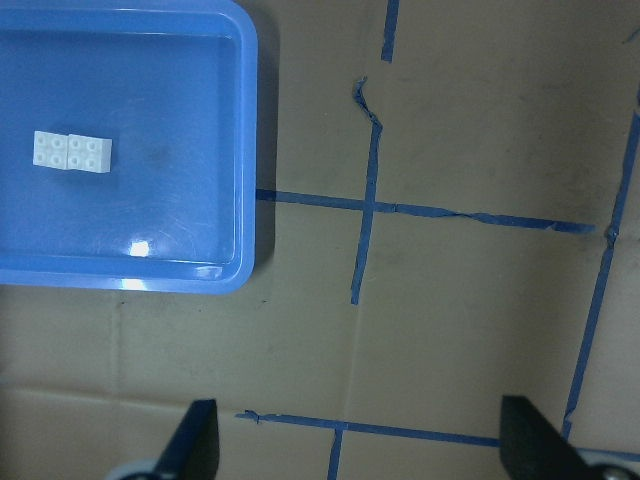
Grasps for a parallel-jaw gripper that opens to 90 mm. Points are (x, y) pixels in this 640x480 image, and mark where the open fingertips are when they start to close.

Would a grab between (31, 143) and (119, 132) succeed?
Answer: Yes

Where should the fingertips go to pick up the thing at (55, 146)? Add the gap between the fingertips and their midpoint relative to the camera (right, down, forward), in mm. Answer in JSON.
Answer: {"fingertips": [[76, 123], [76, 179]], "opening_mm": 54, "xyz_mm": [-237, -85, 449]}

